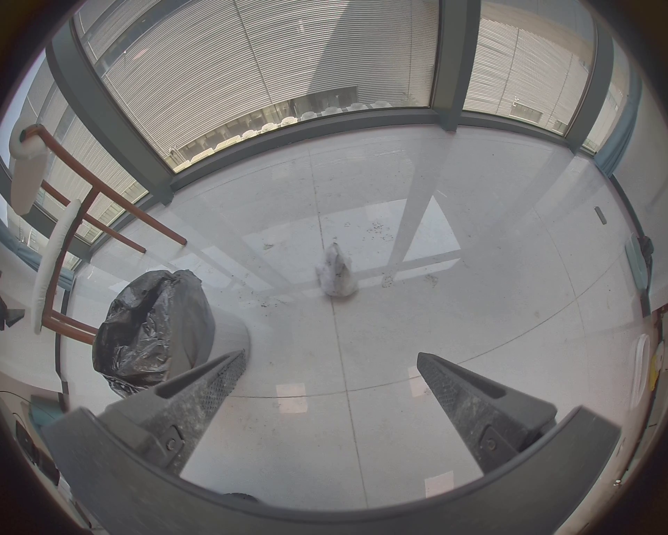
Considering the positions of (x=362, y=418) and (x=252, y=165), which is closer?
(x=362, y=418)

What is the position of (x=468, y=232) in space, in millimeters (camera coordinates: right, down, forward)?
(374, -100, 418)

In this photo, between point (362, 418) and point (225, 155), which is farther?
point (225, 155)

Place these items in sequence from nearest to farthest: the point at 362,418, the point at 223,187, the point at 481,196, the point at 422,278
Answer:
1. the point at 362,418
2. the point at 422,278
3. the point at 481,196
4. the point at 223,187

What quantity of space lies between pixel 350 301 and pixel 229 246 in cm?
40.6

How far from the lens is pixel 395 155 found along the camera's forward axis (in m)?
0.562

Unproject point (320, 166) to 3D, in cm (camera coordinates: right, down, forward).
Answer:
(-4.3, -36.2, 58.7)

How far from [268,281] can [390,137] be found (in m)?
0.706

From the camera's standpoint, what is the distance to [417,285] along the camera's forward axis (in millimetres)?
393

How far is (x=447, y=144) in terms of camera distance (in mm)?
562

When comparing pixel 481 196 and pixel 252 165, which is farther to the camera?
pixel 252 165

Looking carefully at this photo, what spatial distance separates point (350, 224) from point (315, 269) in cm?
15.6

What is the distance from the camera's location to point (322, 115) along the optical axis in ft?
2.136

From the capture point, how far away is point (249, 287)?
45.3 cm

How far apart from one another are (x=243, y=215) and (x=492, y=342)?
2.592 ft

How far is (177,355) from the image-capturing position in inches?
7.11

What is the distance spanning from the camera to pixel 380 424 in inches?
11.55

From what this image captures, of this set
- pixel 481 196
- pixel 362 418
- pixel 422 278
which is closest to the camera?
pixel 362 418

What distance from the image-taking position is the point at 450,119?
0.552 metres

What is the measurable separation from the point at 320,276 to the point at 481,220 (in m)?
0.489

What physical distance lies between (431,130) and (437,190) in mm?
401

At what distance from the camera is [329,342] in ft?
1.234

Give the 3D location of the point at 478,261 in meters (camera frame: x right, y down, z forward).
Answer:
(0.375, -0.019, 0.386)
